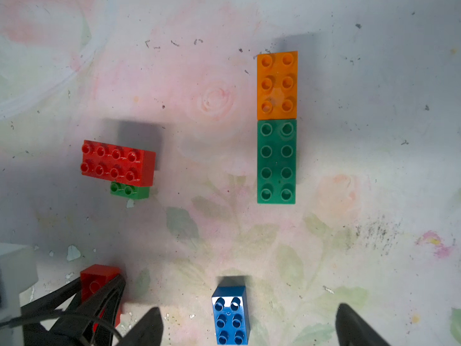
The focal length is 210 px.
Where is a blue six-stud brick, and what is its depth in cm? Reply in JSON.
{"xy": [230, 320], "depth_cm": 21.3}
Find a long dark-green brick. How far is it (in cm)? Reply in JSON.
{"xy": [276, 160], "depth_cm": 17.4}
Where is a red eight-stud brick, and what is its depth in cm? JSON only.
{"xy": [118, 163], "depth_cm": 20.0}
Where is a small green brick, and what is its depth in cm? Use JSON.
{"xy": [128, 191], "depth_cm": 21.6}
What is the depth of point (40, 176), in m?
0.26
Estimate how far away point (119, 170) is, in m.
0.20
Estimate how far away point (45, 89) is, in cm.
25.4
